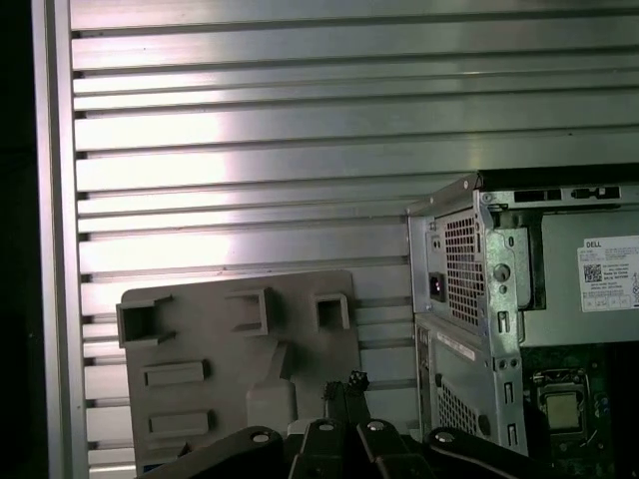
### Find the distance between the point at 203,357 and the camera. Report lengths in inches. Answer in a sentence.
It's 14.5 inches away.

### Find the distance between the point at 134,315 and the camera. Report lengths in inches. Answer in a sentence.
It's 13.7 inches away.

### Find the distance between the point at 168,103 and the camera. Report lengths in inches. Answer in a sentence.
It's 15.1 inches away.

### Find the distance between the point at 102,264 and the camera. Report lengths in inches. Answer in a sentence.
It's 14.9 inches away.

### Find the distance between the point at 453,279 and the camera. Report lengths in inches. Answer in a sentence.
It's 11.9 inches away.

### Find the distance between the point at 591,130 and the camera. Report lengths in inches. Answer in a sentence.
It's 15.4 inches away.

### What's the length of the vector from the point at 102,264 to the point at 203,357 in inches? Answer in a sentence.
The distance is about 5.2 inches.

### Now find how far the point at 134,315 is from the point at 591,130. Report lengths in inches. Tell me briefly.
Estimated: 18.7 inches.

